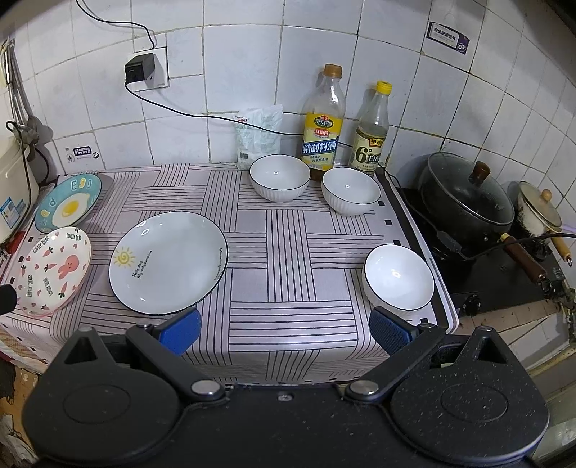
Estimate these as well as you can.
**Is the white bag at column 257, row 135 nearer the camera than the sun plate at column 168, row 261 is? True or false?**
false

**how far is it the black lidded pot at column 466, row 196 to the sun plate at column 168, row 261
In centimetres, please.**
The distance is about 67.5 cm.

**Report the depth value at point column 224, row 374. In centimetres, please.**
About 41.1 cm.

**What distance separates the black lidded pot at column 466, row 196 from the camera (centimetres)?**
Somewhere near 53.8 cm.

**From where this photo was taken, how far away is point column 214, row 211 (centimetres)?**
It's 50.8 cm away.

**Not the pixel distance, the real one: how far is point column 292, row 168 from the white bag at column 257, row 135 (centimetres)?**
I'd say 10.5 cm.

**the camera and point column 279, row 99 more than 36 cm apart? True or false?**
true

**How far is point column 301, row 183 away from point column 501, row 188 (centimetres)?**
About 50.7 cm, straight-line.

